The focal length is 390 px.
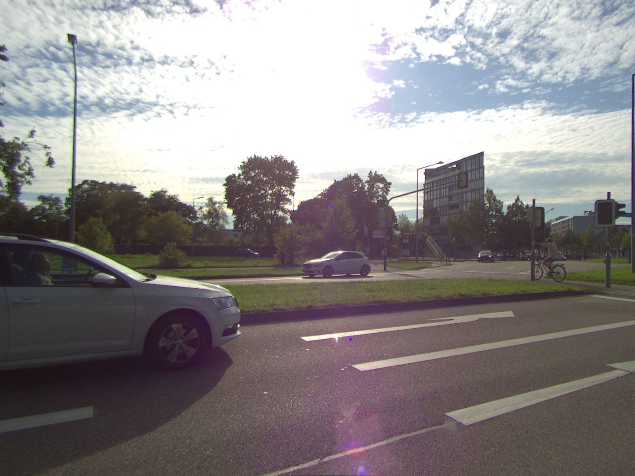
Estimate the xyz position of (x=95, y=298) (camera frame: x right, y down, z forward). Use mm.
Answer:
(-2284, 606, 4144)

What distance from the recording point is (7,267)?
4697 millimetres

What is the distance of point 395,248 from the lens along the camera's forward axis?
79.3 m

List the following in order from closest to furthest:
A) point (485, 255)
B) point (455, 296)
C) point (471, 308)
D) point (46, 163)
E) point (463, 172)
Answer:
point (471, 308) < point (455, 296) < point (46, 163) < point (463, 172) < point (485, 255)

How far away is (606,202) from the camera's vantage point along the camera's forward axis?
14.2 metres

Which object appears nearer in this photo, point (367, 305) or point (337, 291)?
point (367, 305)

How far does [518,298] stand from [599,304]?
70.3 inches

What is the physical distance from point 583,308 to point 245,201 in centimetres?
7265

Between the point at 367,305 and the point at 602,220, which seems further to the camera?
the point at 602,220

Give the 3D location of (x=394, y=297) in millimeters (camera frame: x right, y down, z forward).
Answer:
(1780, 1305, 8882)

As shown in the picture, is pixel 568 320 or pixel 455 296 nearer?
pixel 568 320

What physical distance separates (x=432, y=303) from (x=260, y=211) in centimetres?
6807

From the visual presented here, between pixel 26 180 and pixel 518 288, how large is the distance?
22559mm

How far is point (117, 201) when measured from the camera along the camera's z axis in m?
78.7

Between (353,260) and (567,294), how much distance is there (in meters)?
12.6

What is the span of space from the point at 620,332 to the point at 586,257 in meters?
48.3

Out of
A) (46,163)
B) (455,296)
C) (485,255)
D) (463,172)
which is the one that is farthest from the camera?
(485,255)

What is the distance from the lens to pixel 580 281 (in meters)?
14.9

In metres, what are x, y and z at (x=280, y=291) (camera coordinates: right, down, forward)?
(-0.90, 1.28, 9.71)

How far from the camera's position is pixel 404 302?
347 inches

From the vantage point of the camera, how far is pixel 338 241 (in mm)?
38048

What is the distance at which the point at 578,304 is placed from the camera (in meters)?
9.39

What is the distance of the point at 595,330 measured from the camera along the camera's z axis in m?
6.59
